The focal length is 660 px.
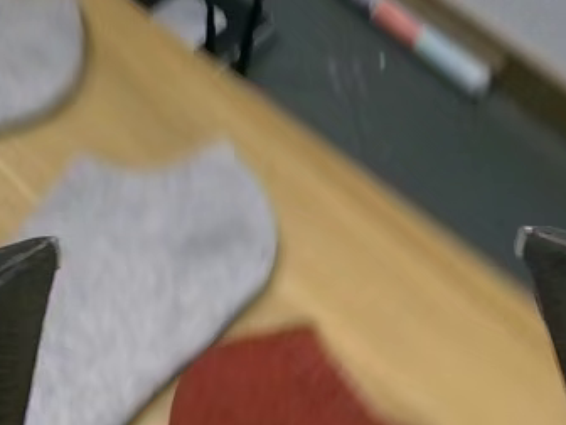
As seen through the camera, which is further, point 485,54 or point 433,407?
point 485,54

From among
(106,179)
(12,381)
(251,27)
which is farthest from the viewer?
(251,27)

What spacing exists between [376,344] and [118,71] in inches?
6.58

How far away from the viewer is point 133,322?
9.40 inches

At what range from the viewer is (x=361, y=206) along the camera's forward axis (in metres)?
0.278

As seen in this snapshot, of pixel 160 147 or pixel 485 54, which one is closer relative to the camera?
pixel 160 147

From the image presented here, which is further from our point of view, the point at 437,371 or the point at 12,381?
the point at 437,371

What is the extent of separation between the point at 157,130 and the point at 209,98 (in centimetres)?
2.9

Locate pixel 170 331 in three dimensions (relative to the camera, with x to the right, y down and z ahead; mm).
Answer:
(-41, 43, 240)

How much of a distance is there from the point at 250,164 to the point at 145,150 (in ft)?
0.150

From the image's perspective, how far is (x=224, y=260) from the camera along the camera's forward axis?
0.256m

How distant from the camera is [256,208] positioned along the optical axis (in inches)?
10.45

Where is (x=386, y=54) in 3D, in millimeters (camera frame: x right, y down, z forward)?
(182, -279, 1164)

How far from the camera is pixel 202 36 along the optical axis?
103.9 centimetres

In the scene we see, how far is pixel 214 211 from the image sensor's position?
0.264 metres

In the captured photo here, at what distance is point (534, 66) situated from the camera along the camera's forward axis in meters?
1.068

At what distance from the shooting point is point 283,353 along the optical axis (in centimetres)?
24.2

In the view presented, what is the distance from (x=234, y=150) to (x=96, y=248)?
2.74 inches

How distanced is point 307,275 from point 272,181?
0.146 feet

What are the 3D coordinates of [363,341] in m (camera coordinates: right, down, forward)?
(0.029, 0.048, 0.250)

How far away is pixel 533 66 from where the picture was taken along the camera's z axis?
42.14 inches

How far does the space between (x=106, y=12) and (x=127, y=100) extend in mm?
56

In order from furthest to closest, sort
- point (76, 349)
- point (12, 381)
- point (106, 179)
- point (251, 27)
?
1. point (251, 27)
2. point (106, 179)
3. point (76, 349)
4. point (12, 381)
